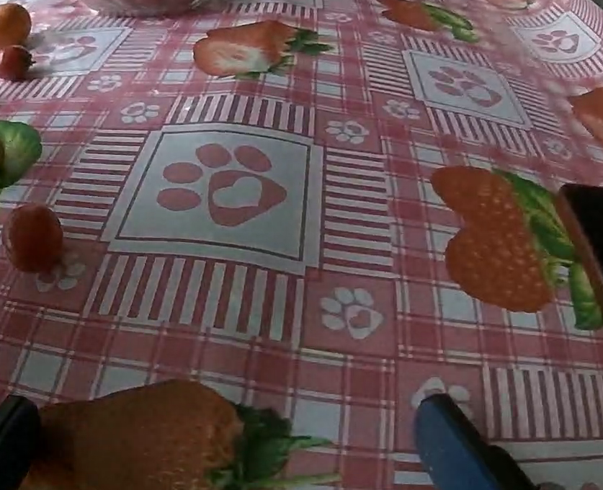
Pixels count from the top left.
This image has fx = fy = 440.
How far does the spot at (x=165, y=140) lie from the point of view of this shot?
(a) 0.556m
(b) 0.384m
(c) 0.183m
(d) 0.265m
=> (c)
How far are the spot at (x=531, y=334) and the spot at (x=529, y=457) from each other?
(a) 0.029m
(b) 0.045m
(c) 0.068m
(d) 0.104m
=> (b)
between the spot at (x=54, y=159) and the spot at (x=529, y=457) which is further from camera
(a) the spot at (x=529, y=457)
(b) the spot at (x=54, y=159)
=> (b)
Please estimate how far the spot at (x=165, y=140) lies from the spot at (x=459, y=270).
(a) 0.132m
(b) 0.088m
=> (a)
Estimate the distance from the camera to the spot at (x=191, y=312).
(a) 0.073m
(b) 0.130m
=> (b)
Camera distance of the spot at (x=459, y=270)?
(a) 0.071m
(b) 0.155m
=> (b)
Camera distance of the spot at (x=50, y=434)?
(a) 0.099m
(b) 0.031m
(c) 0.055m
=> (a)
